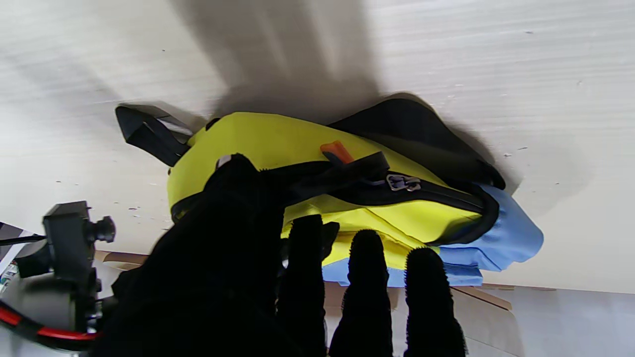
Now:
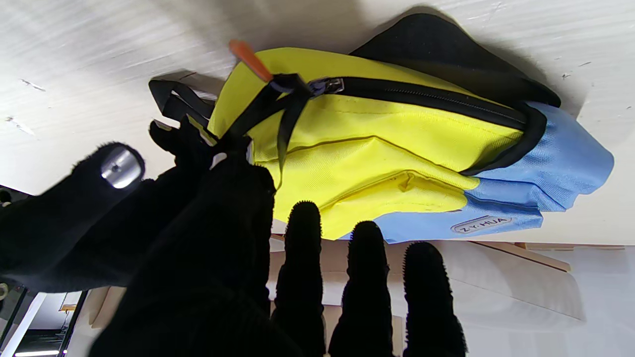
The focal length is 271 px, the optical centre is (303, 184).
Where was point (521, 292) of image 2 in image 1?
[469, 330]
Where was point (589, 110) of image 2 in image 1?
[525, 182]
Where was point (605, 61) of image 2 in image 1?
[538, 148]
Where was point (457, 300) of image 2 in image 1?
hidden
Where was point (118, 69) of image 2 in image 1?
[88, 102]
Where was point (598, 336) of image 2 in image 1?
out of view
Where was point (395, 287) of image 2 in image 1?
hidden
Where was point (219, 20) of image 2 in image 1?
[203, 75]
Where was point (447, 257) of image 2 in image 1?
hidden
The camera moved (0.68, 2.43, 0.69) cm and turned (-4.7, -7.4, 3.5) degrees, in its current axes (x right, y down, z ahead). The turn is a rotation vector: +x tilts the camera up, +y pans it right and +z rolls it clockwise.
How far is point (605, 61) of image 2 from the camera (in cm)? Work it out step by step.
Same point in image 1: (538, 148)
Lens distortion: too large to triangulate
Estimated depth ≈ 17.1 cm
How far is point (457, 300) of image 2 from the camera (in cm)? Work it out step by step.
Same point in image 1: hidden, so can't triangulate
Estimated depth ≈ 59.7 cm
